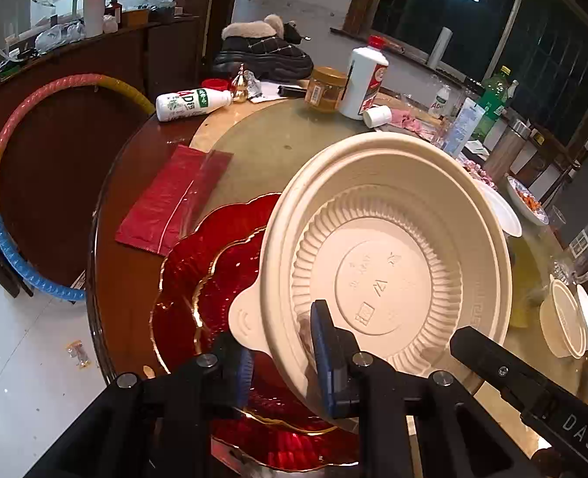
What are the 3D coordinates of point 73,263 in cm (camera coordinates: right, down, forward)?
(-94.5, 10.5, 86.6)

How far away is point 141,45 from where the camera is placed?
0.81m

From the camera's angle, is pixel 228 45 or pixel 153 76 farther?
pixel 153 76

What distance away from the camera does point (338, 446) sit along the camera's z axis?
0.12 meters

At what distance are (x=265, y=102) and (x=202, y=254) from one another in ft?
1.50

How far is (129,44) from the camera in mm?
749

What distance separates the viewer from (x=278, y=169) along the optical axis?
14.53 inches

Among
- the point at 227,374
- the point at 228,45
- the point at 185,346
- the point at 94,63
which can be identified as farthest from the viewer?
the point at 94,63

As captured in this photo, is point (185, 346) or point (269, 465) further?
point (185, 346)

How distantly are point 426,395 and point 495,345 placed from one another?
0.230 feet

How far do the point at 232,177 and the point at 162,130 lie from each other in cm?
18.7

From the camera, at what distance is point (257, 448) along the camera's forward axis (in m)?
0.11

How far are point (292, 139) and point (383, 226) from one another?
0.32 meters

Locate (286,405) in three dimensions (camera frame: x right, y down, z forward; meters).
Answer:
(-0.004, 0.106, 0.147)

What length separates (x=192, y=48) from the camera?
1.12 meters

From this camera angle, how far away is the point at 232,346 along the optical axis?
0.09m

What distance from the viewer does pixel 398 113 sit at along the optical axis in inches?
20.53

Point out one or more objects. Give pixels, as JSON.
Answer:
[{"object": "windows", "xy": [493, 10]}]
